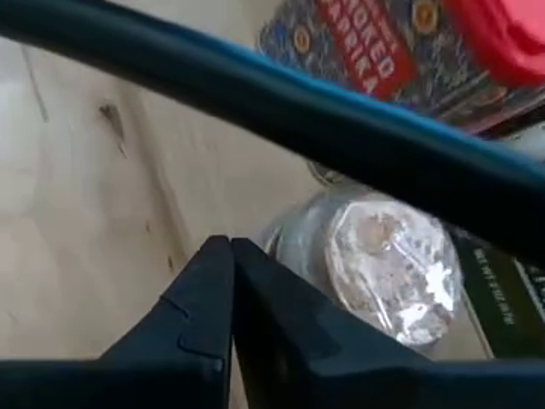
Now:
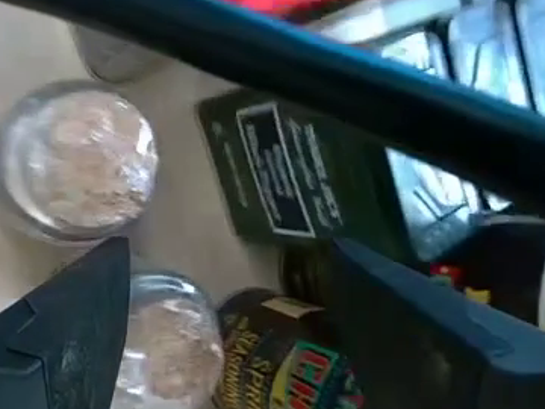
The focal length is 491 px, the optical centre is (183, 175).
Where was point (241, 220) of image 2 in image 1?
[505, 340]
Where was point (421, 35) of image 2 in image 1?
out of view
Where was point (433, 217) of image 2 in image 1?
out of view
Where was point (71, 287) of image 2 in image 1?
on the gripper
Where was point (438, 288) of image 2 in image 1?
on the gripper
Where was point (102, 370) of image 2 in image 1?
on the gripper
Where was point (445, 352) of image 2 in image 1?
on the gripper
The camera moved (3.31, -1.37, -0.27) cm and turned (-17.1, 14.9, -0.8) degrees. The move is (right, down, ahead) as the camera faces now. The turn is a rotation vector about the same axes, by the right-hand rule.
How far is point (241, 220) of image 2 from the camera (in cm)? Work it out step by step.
In image 1: (505, 340)
Lens distortion: small
Corrected for the turn = (505, 340) rotated by (17.1, -14.9, 0.8) degrees = (334, 180)
Shift in x = 334 - 241 = 93 px
Pixels from centre = 334 - 183 = 151 px
Depth = (focal length * move right - pixels from centre * move ahead) / shift = (491 * 3.31 - 151 * (-0.27)) / 93 = (1625.21 - (-40.77)) / 93 = 1665.98 / 93 = 17.9 cm
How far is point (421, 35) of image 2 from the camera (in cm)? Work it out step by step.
In image 1: out of view, so can't triangulate
Depth: about 12.0 cm
